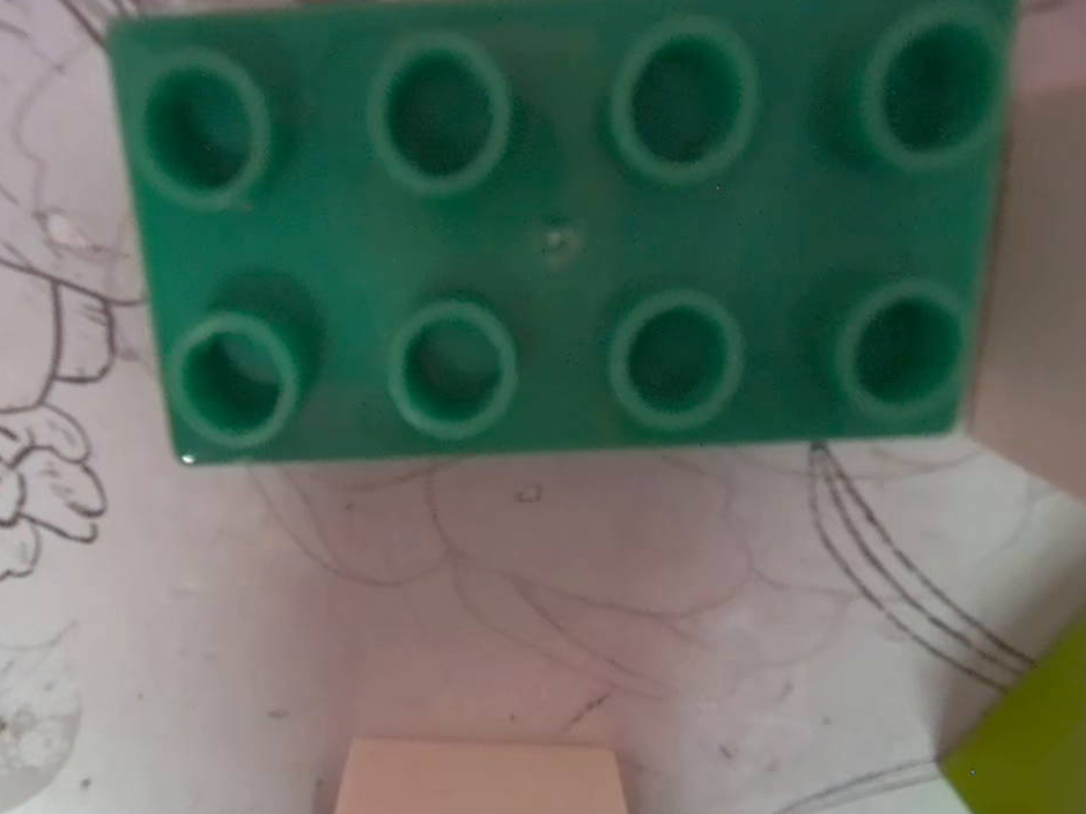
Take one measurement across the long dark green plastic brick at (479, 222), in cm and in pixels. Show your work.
Real size ≈ 6.1 cm
Opposite edges: (143, 238), (992, 199)
Size in pixels = sqrt((992 - 143)^2 + (238 - 199)^2) = 850 px
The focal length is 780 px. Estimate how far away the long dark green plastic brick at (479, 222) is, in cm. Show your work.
Depth = focal length * real size / size in pixels = 780 * 6.1 / 850 = 5.6 cm
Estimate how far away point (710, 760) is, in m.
0.094
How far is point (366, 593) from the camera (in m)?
0.089
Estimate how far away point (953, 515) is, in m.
0.084
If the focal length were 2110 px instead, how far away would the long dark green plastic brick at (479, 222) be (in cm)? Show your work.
Depth = focal length * real size / size in pixels = 2110 * 6.1 / 850 = 15.1 cm
